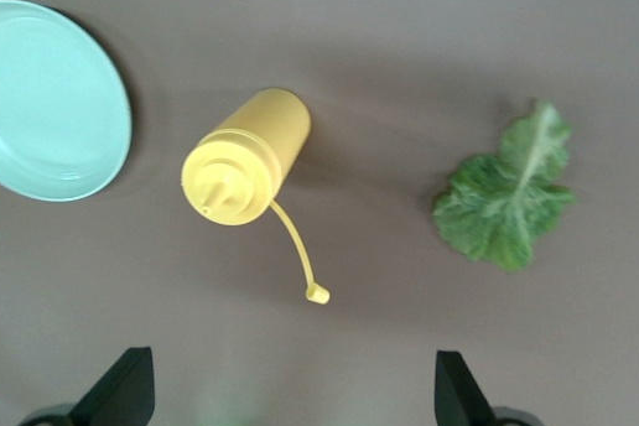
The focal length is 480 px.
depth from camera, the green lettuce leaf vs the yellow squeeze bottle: farther
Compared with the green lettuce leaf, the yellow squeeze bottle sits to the left in the photo.
